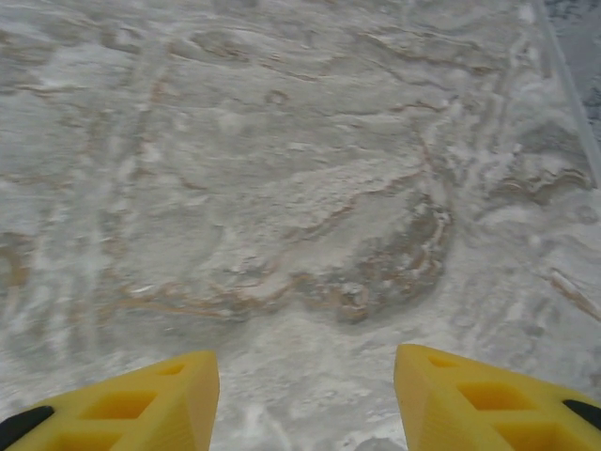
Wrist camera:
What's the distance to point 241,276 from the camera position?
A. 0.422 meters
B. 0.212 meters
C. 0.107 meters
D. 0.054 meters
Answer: B.
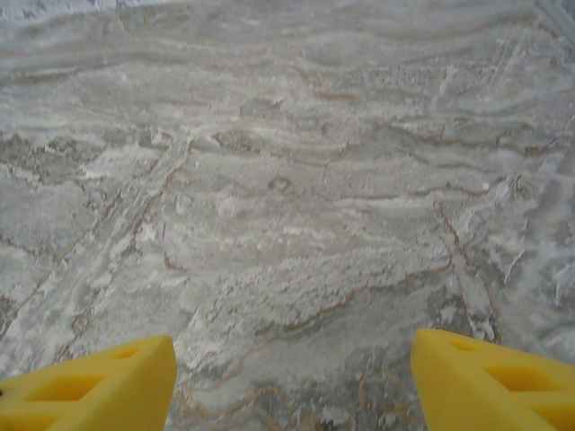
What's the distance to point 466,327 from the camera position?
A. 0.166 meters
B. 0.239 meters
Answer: A.
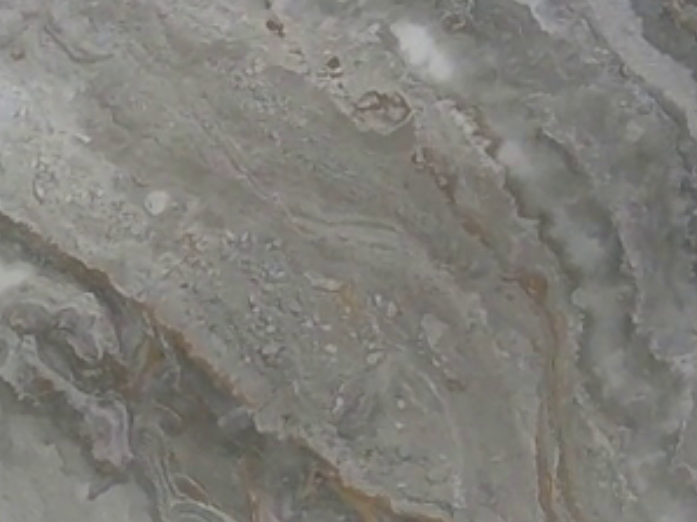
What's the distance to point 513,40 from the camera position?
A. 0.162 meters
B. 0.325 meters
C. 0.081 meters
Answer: B.
